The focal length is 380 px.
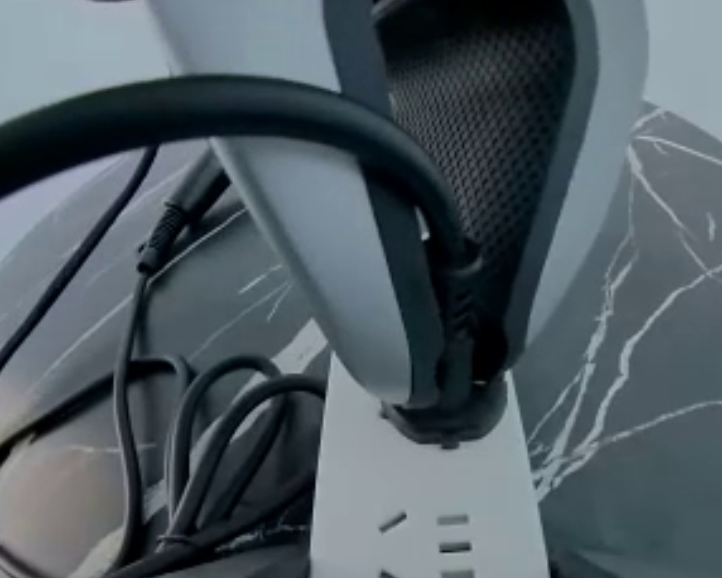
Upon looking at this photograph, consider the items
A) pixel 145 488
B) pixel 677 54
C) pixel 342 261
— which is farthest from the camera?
pixel 677 54

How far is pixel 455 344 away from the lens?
7.3 cm

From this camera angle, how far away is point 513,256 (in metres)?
0.071

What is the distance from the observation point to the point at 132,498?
0.400 feet

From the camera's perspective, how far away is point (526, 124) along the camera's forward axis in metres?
0.066

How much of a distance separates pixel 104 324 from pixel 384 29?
0.217 metres

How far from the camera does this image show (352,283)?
0.062 m

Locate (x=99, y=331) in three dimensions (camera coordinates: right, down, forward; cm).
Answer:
(-15.4, 2.0, 21.1)

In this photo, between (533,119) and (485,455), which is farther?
(485,455)

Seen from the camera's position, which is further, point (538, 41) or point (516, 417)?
point (516, 417)

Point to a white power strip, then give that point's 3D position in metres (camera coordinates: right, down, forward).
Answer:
(427,543), at (0.013, 0.058, 0.074)

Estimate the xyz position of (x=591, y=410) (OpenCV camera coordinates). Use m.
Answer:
(0.077, 0.040, 0.108)

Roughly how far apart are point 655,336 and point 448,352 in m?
0.111

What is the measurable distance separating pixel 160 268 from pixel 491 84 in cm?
22.8

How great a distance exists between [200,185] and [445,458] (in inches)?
9.71

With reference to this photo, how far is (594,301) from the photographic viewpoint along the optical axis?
144mm

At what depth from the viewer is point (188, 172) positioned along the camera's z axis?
0.895 ft

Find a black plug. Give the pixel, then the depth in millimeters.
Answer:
[448,387], 78 millimeters

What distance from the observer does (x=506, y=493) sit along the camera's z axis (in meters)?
0.079
